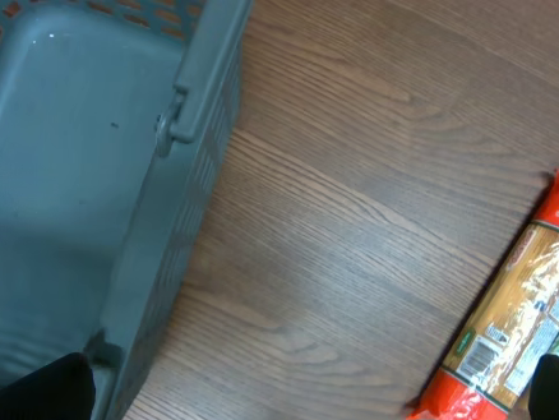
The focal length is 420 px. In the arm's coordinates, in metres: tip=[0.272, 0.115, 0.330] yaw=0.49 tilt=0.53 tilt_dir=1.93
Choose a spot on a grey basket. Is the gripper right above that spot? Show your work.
Grey basket: at (67, 97)
Spot straight below the gripper: (279, 287)
Error right in the picture: about -0.218 m
Error up in the picture: about 0.189 m
Picture right, in the arm's axes = (cos(yaw), sin(yaw)) = (cos(0.49), sin(0.49)) = (0.882, 0.471)
Picture up, in the arm's axes = (-sin(yaw), cos(yaw)) = (-0.471, 0.882)
Move = error right * picture right + error up * picture up = -0.218 * (0.882, 0.471) + 0.189 * (-0.471, 0.882) = (-0.281, 0.064) m
New position = tip + move = (0.272, 0.115) + (-0.281, 0.064) = (-0.009, 0.179) m
Distance to move = sqrt((-0.281)^2 + 0.064^2) = 0.288 m
Lined up (within 0.02 m)? 0.288 >= 0.02, so no
